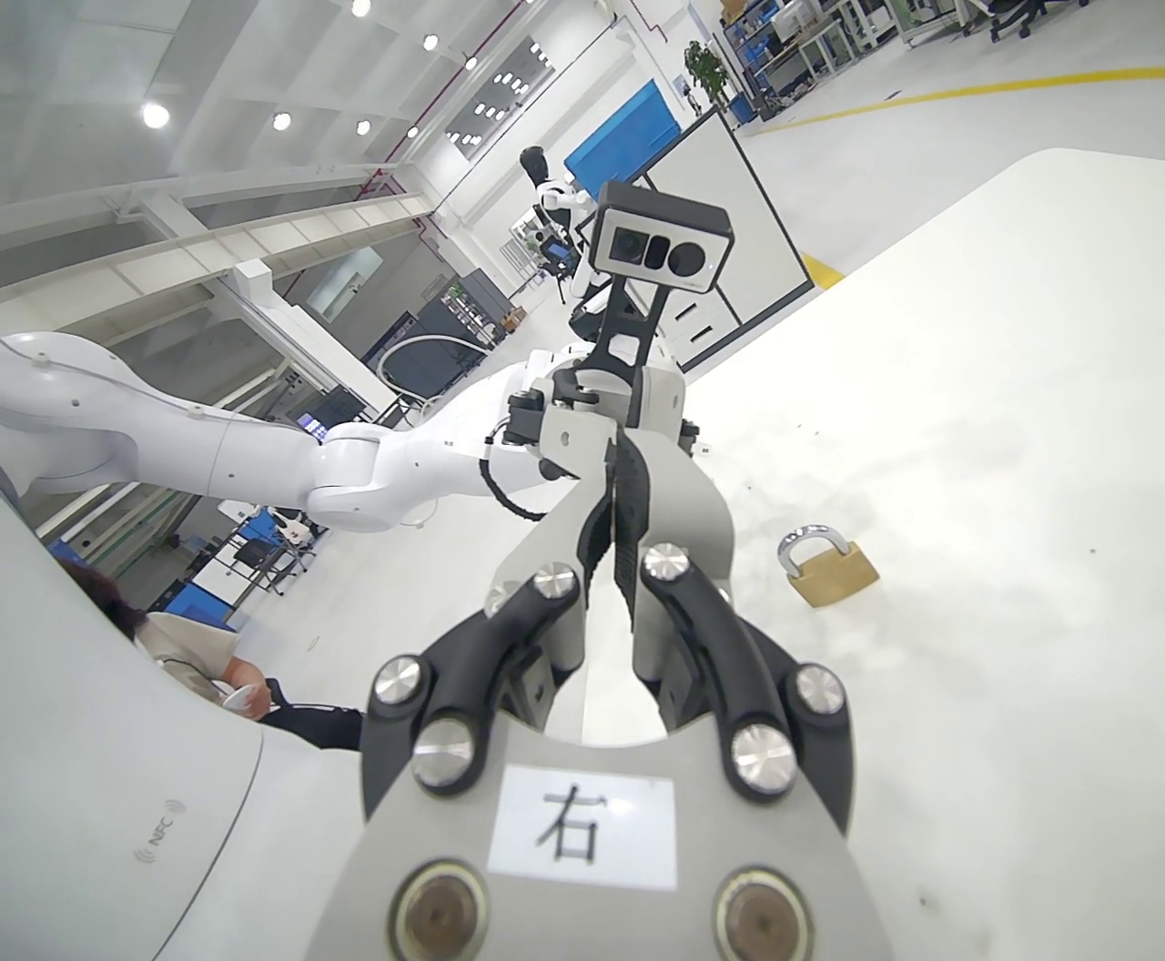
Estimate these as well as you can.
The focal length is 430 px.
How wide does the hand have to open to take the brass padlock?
1.7 inches
